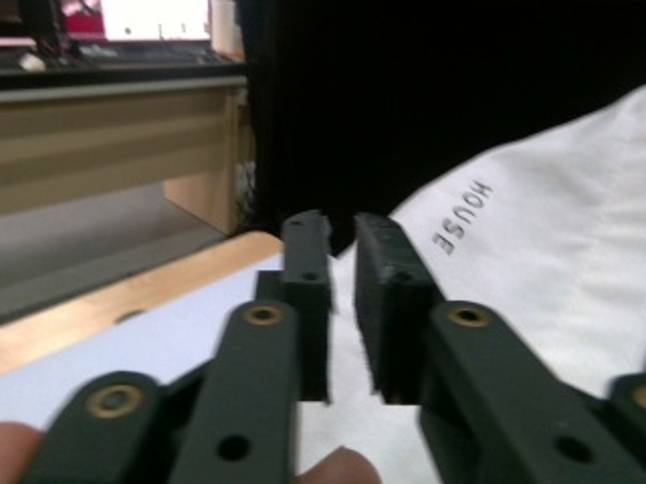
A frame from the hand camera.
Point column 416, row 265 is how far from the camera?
Approximately 0.09 meters.
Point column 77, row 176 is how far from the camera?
Approximately 1.47 meters.
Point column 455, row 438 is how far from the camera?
Approximately 0.07 meters.
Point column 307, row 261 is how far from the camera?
Approximately 0.09 meters.
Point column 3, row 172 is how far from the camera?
Approximately 1.28 meters.
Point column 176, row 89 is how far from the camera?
Approximately 1.63 meters.
